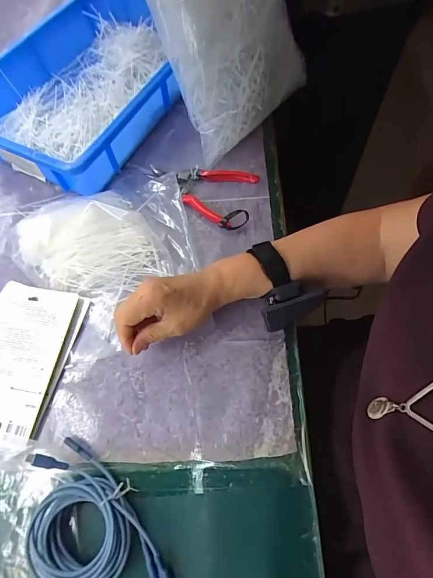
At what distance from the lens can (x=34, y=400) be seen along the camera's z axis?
0.37m

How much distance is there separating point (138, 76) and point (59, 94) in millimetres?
137

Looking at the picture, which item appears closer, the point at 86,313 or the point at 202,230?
the point at 86,313

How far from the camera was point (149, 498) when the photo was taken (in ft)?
1.11

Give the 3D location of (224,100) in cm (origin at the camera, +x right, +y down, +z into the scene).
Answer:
(1.1, -25.5, 45.8)

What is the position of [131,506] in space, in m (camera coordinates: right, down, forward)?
(-0.083, 0.213, 0.333)

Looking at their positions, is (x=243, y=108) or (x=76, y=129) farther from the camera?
(x=76, y=129)

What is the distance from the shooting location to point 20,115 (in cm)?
55.7

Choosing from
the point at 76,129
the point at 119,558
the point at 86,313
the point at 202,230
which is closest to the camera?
the point at 119,558

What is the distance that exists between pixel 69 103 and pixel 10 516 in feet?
1.89

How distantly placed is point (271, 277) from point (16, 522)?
0.36 m

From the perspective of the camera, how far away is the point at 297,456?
346 mm

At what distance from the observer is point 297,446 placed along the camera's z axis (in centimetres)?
34.9

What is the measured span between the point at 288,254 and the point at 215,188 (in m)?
0.19

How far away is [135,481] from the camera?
34.6 centimetres

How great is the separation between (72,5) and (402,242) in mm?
711

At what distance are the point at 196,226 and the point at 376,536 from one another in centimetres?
37.7

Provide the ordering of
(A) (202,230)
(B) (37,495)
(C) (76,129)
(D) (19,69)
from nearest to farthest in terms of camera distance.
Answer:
1. (B) (37,495)
2. (A) (202,230)
3. (C) (76,129)
4. (D) (19,69)

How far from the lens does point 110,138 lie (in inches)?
18.01

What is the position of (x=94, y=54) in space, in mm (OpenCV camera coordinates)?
(-227, -436, 629)

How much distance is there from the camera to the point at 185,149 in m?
0.54

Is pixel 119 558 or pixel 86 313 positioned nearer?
pixel 119 558

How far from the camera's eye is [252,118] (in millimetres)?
499
